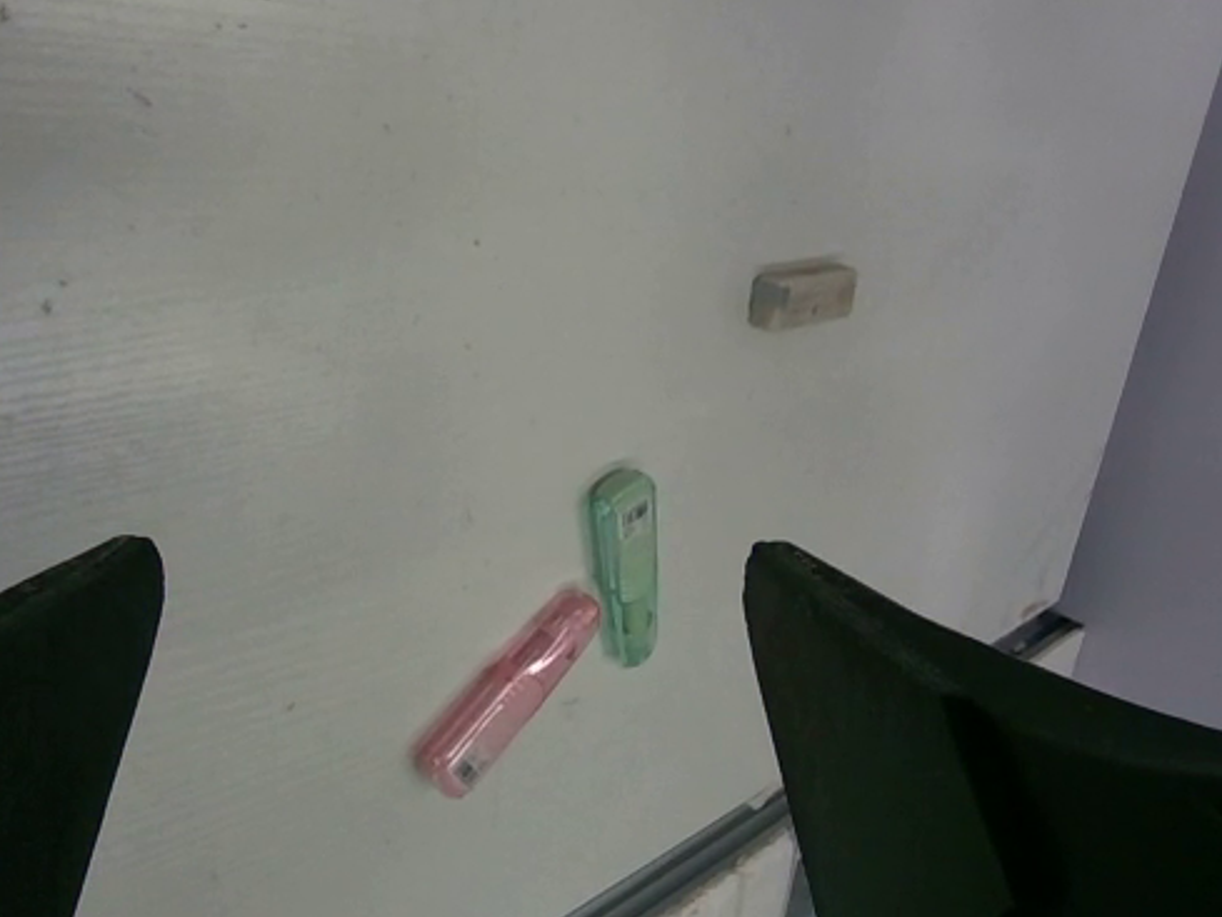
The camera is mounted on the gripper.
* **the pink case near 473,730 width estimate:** 1.0 in.
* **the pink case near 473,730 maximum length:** 3.3 in.
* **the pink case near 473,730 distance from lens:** 13.0 in.
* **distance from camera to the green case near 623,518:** 13.5 in.
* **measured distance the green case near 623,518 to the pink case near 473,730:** 3.5 in.
